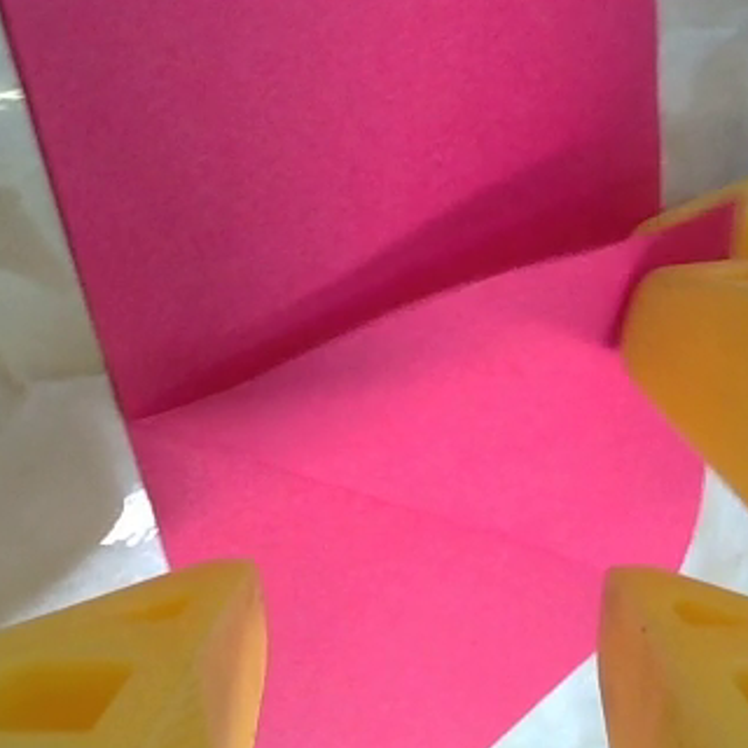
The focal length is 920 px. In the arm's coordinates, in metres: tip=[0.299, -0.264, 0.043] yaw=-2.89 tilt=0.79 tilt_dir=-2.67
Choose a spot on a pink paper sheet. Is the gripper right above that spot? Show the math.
Pink paper sheet: pixel (433, 480)
Going straight down, the gripper lands at: (270, 499)
Gap right in the image ≈ 0.027 m
Gap up in the image ≈ -0.007 m (measured parallel to the ground, though from here the point appears above the landing spot)
Image right, in the arm's axes = (cos(yaw), sin(yaw)) = (cos(-2.89), sin(-2.89)) = (-0.969, -0.249)
Image up, in the arm's axes = (-sin(yaw), cos(yaw)) = (0.249, -0.969)
Move = gap right × image right + gap up × image up = 0.027 × (-0.969, -0.249) + (-0.007) × (0.249, -0.969) = (-0.028, 0.000) m
New position = tip + move = (0.299, -0.264) + (-0.028, 0.000) = (0.271, -0.264) m
Distance to move = √((-0.028)² + 0.000²) = 0.028 m
Lined up (within 0.02 m)? 0.028 ≥ 0.02, so no
